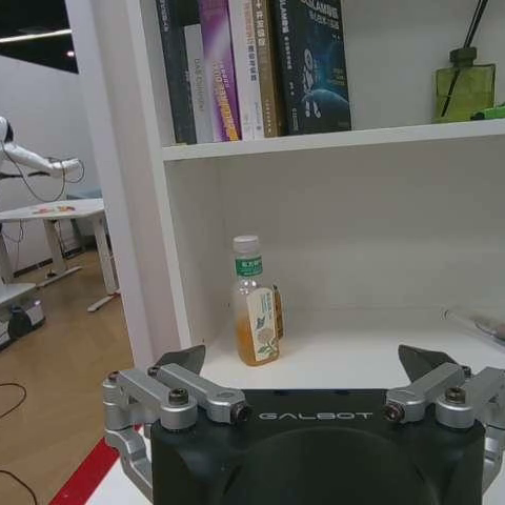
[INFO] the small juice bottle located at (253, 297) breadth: 6.0 cm
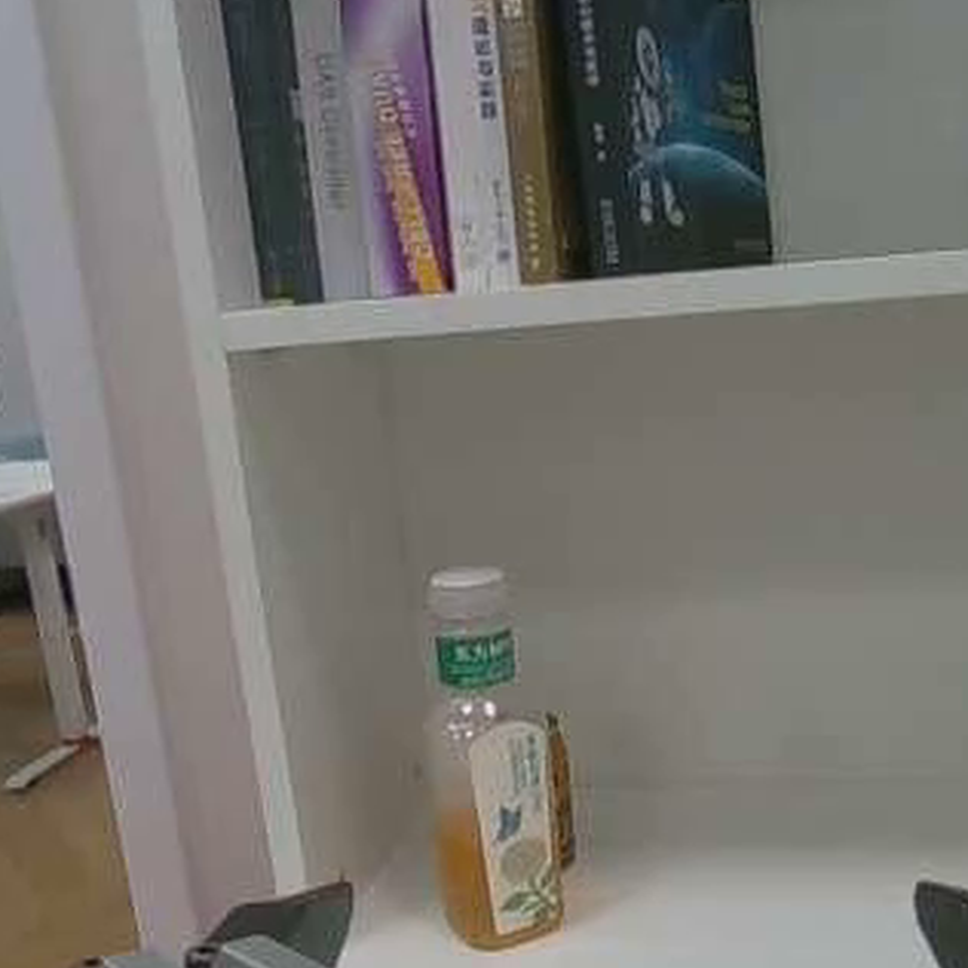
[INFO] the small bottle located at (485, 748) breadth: 6.2 cm
